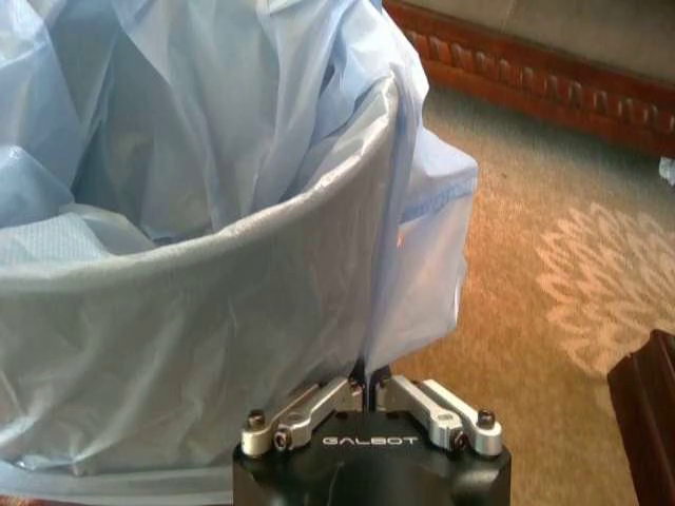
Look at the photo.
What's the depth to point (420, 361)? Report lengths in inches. 15.6
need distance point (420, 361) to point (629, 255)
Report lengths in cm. 41.7
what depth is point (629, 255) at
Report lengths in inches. 21.7
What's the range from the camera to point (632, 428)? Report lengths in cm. 36.2
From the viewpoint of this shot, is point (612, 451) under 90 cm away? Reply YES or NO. YES
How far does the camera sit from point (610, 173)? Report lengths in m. 0.686
